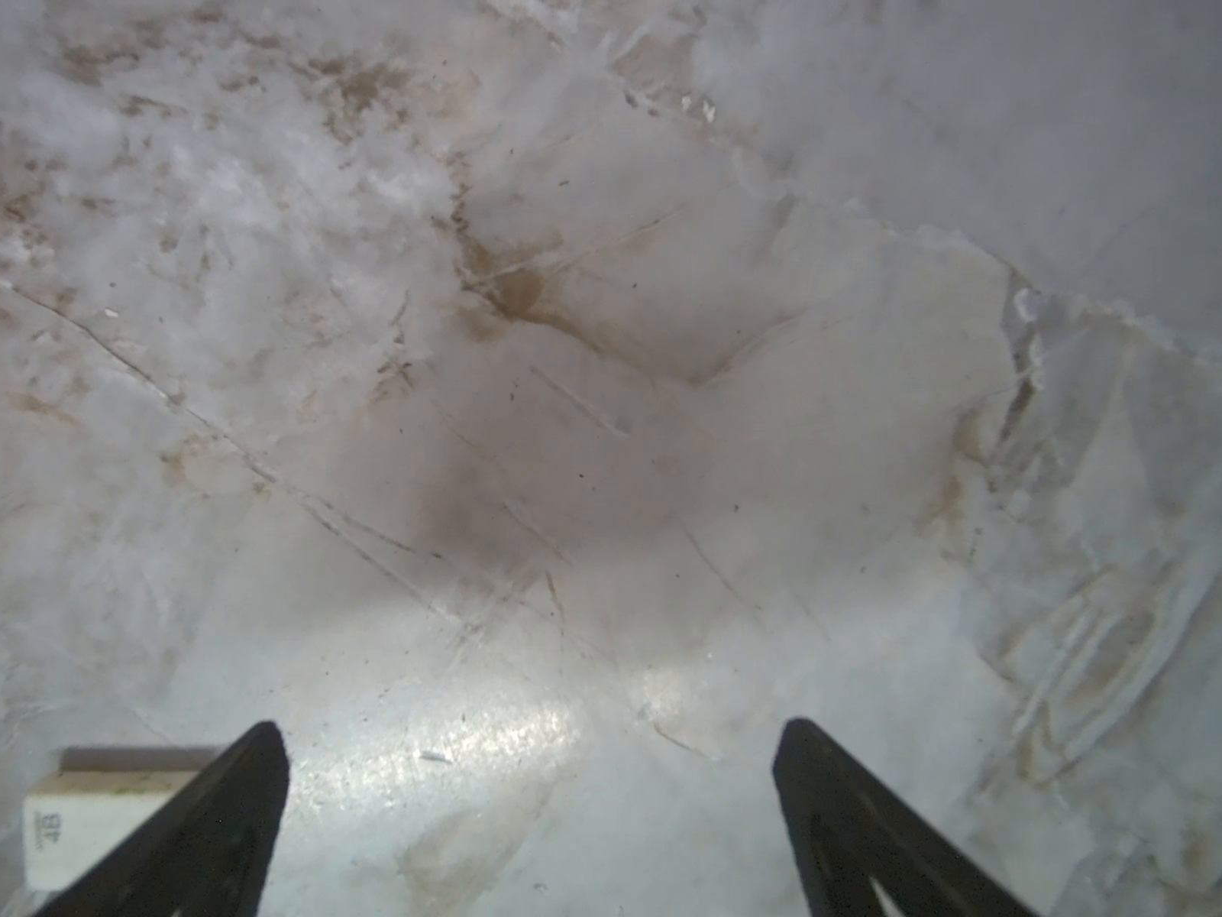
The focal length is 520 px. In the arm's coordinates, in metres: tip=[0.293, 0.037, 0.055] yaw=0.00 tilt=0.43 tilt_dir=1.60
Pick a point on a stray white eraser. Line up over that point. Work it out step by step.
Stray white eraser: at (84, 810)
Where the gripper would land: (540, 655)
Gap right in the image ≈ -0.114 m
Gap up in the image ≈ -0.034 m
Image right, in the arm's axes = (cos(yaw), sin(yaw)) = (cos(0.00), sin(0.00)) = (1.000, 0.000)
Image up, in the arm's axes = (-sin(yaw), cos(yaw)) = (0.000, 1.000)
Move = gap right × image right + gap up × image up = -0.114 × (1.000, 0.000) + (-0.034) × (0.000, 1.000) = (-0.114, -0.034) m
New position = tip + move = (0.293, 0.037) + (-0.114, -0.034) = (0.179, 0.003) m
Length of the move = √((-0.114)² + (-0.034)²) = 0.119 m
Already lined up (within 0.02 m)? 0.119 ≥ 0.02, so no
